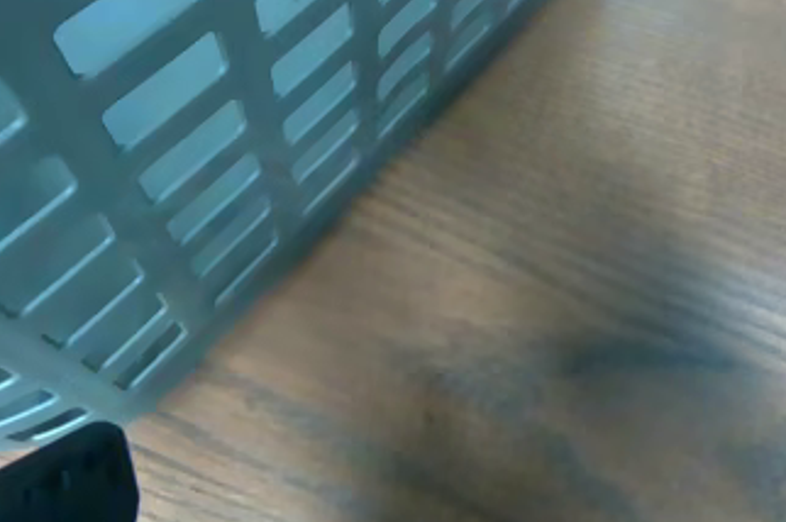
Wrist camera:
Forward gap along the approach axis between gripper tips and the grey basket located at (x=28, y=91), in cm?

4.3 cm

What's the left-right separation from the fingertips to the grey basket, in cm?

left by 7.3 cm

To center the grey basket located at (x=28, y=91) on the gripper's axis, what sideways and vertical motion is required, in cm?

left by 7.3 cm; up by 3.3 cm

